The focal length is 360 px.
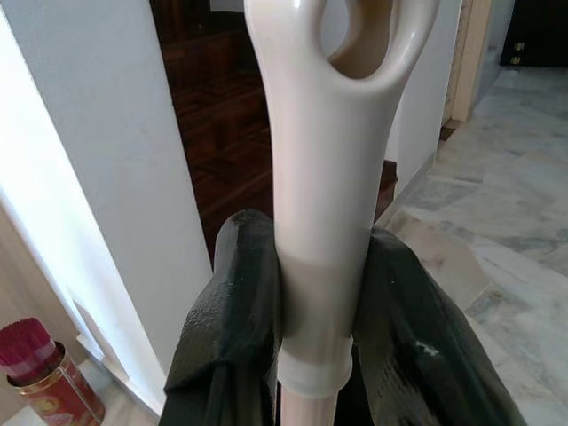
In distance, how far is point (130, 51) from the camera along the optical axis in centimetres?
39.0

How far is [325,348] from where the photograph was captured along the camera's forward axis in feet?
0.287

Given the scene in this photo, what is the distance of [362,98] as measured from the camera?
5.8 centimetres

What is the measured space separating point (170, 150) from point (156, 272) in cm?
17.6

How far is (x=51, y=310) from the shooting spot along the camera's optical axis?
0.874 metres

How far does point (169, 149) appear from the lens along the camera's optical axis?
0.470 metres

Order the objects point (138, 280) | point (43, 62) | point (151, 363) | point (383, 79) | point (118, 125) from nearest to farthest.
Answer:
point (383, 79), point (43, 62), point (118, 125), point (138, 280), point (151, 363)

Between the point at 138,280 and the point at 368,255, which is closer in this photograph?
the point at 368,255

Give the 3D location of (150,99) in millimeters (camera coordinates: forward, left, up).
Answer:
(427, 161, 132)

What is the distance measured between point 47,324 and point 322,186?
1039 millimetres

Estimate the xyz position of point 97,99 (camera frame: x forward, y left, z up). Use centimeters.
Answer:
(37.8, 19.8, 11.7)

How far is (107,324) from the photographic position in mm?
678

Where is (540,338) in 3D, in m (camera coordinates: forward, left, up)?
(0.948, -0.665, -0.334)

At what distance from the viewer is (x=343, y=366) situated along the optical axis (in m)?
0.097

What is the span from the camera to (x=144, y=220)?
473 mm

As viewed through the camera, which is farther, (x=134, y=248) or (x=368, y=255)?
(x=134, y=248)

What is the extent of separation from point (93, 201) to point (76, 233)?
0.340 feet

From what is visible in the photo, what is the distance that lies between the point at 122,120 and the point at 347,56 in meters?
0.398

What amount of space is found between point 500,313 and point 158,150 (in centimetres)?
102.1

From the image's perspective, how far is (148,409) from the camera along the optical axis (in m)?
0.811

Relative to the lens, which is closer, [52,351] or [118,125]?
[118,125]

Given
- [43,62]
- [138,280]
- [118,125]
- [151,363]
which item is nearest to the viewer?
[43,62]

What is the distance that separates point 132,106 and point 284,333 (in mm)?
399
